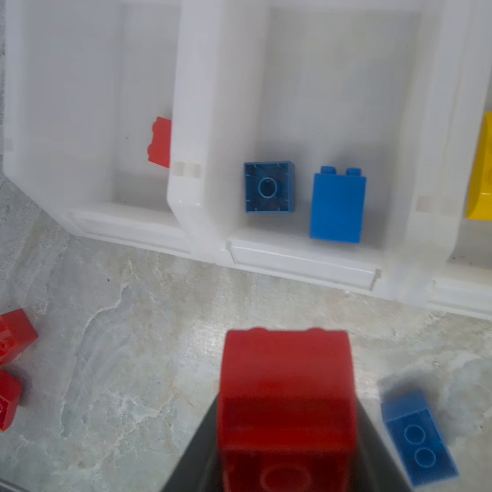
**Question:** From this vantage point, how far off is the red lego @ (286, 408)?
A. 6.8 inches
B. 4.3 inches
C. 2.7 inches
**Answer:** C.

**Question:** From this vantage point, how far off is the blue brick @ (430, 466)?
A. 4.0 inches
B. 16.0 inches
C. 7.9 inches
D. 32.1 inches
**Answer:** C.

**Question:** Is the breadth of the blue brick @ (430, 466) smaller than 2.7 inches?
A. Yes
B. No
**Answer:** A.

